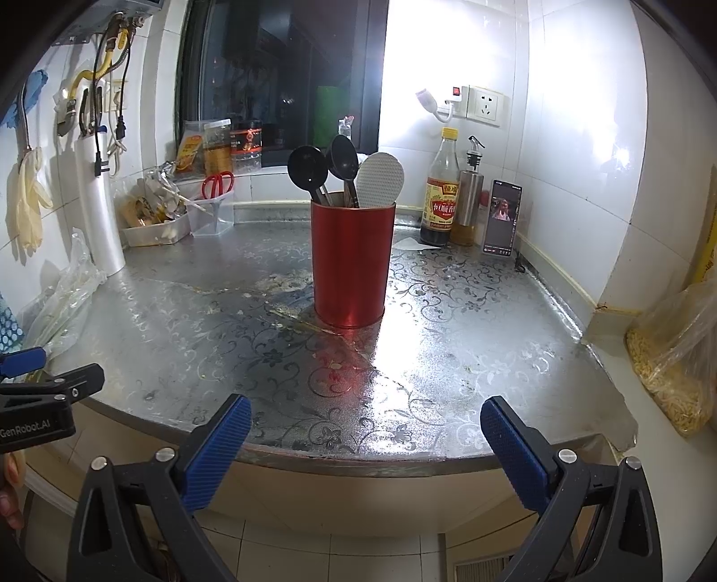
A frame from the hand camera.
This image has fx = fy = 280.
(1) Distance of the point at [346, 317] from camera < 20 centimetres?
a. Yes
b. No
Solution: b
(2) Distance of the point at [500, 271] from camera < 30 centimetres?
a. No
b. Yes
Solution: a
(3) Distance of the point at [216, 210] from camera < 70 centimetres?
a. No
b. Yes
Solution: b
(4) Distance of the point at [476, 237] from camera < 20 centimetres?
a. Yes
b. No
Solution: b
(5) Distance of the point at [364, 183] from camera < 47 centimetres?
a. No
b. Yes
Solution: b
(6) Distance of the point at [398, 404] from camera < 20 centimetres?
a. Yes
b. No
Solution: b
